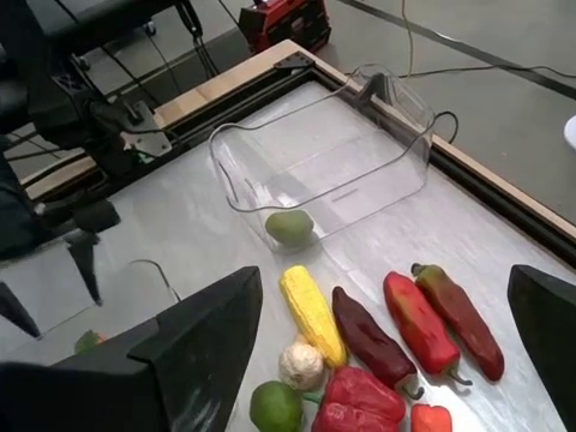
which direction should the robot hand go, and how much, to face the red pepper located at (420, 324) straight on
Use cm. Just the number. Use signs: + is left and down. (-6, 18)
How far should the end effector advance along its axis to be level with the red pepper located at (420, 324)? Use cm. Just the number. 23
